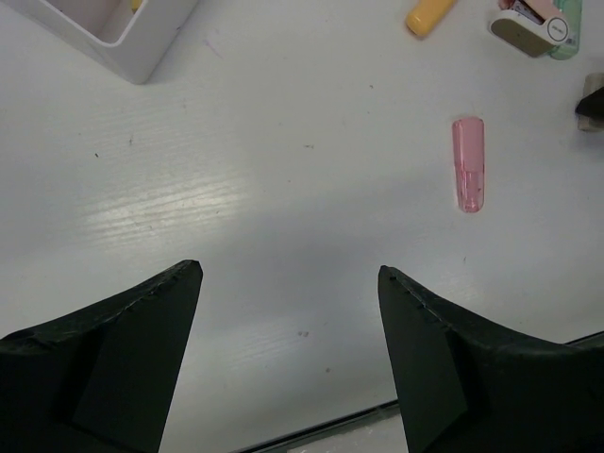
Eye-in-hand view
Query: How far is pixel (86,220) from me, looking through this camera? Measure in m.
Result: 0.29 meters.
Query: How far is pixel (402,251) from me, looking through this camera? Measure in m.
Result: 0.33 meters.
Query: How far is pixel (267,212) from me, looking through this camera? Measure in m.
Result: 0.31 meters.
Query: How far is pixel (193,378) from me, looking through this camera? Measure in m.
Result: 0.31 meters.
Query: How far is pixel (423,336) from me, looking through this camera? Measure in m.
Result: 0.09 meters.
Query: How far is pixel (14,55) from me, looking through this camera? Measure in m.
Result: 0.27 meters.
